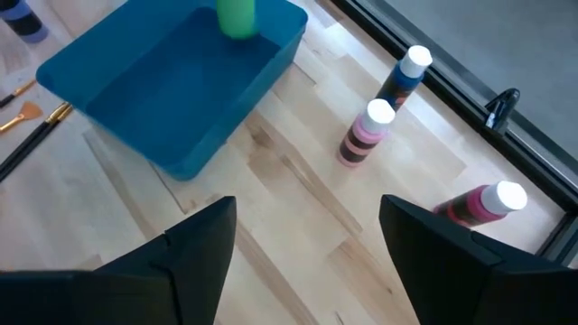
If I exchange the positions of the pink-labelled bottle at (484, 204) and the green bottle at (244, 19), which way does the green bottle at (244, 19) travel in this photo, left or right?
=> Right
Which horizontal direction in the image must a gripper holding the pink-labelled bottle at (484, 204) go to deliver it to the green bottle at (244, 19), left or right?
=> Left
